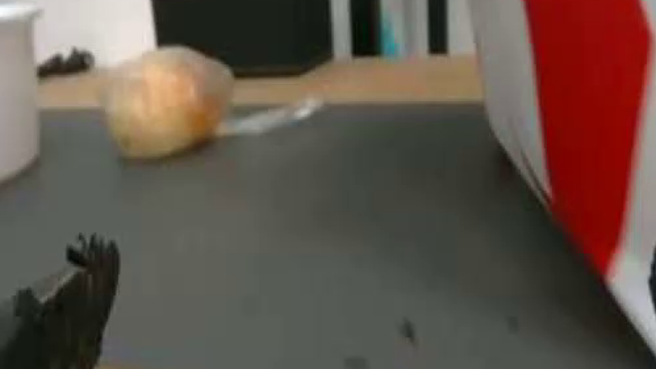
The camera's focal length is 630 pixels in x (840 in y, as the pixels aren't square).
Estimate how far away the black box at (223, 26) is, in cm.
81.3
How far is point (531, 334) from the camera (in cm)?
26.1
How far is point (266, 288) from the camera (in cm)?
32.5
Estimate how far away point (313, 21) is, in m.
0.80
